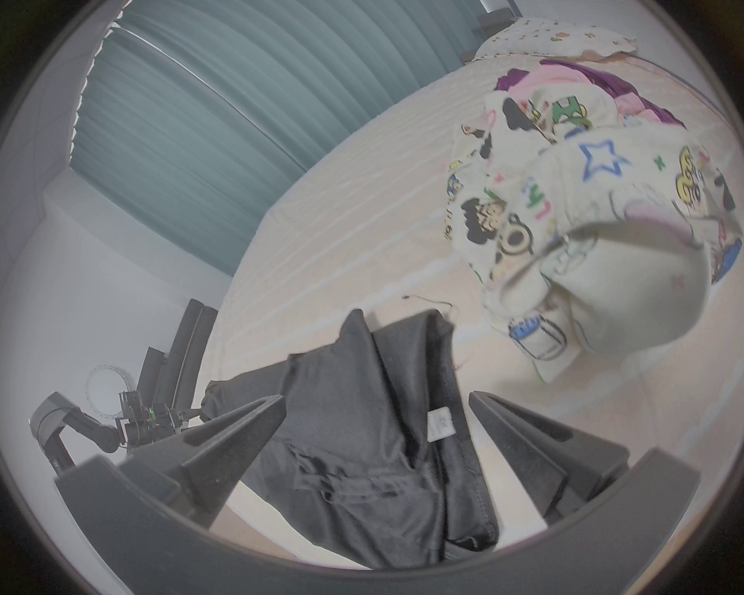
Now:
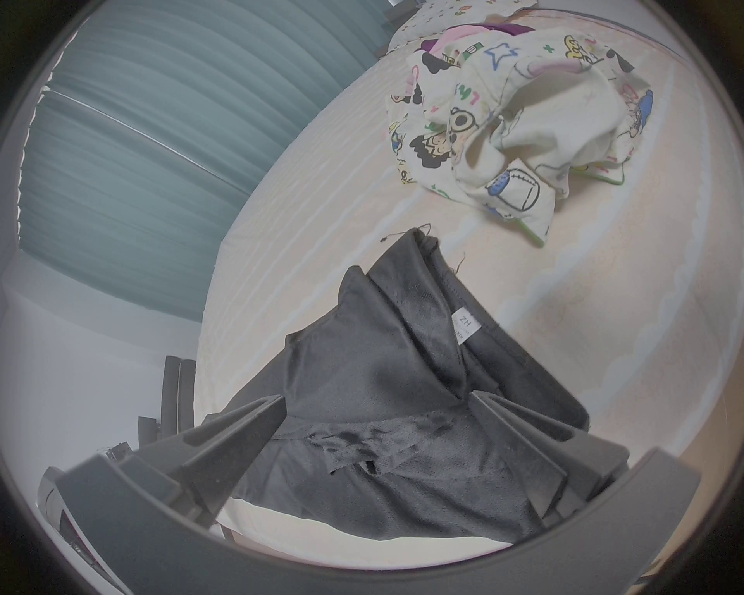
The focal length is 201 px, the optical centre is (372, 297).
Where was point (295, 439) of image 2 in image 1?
[279, 441]
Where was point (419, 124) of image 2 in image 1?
[479, 182]
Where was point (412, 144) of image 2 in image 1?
[464, 206]
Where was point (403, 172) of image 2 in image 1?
[449, 227]
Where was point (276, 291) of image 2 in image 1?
[300, 295]
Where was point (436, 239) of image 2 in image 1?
[452, 326]
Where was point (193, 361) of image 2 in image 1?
[214, 313]
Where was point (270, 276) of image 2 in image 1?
[299, 276]
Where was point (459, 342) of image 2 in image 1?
[429, 438]
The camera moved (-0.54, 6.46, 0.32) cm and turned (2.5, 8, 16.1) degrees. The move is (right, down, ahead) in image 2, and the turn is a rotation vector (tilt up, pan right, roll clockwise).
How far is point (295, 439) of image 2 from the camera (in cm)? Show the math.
Match in image 1: (279, 441)
Lens distortion: too large to triangulate
Depth: about 17.9 cm
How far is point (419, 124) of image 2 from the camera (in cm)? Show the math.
Match in image 1: (479, 182)
Lens distortion: too large to triangulate
Depth: about 16.8 cm
